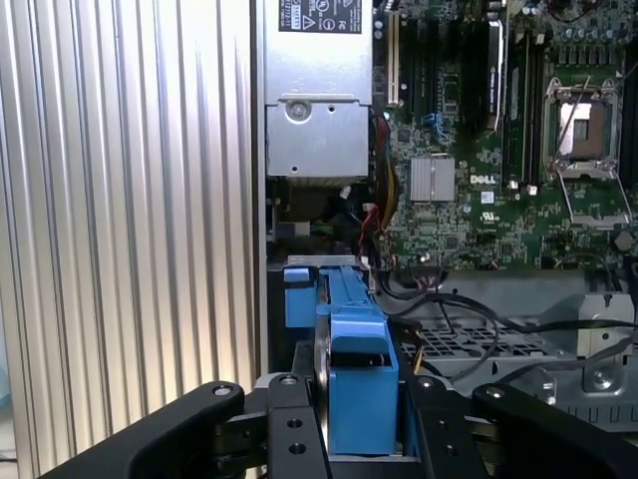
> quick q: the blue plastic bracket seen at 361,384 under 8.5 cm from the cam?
No.
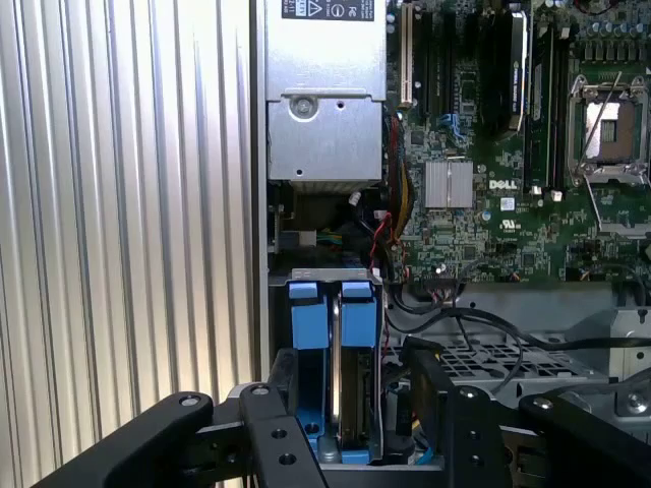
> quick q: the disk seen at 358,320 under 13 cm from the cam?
No.
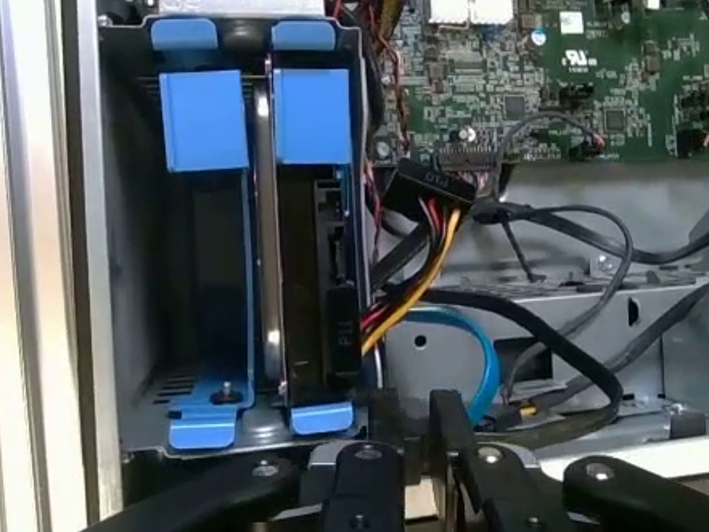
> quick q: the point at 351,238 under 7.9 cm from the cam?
No.
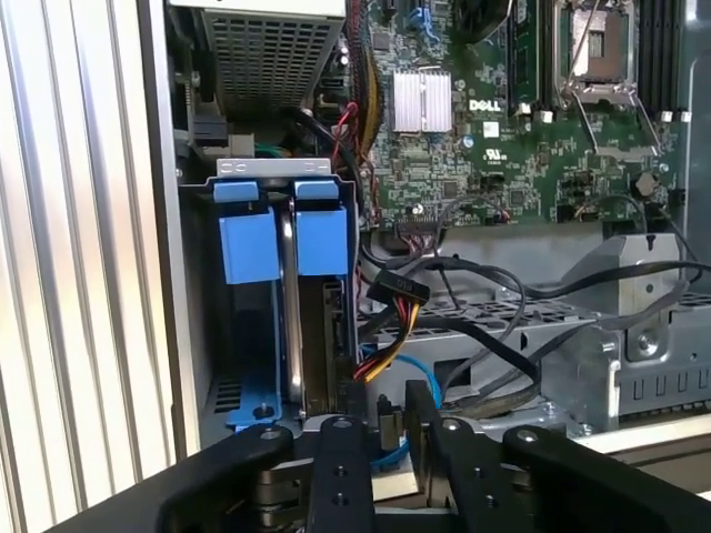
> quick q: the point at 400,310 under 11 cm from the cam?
No.
